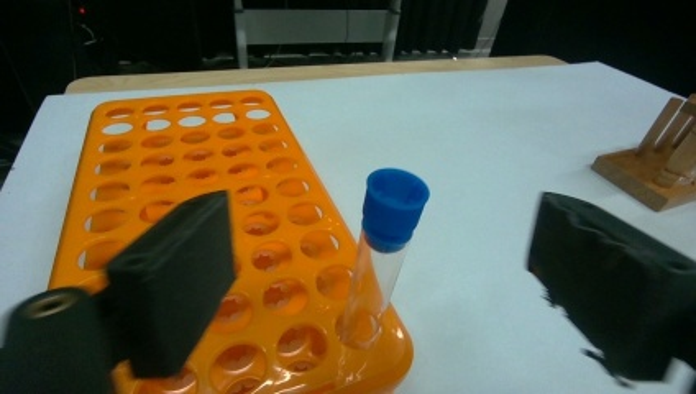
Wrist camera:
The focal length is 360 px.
sensor-to-point x=273, y=41 distance:
167.6 cm
farthest of point x=508, y=30 and point x=43, y=66:
point x=508, y=30
camera-to-point x=480, y=79 distance:
49.6 cm
range to point x=448, y=99:
43.5 cm
point x=489, y=115 z-depth:
41.1 cm
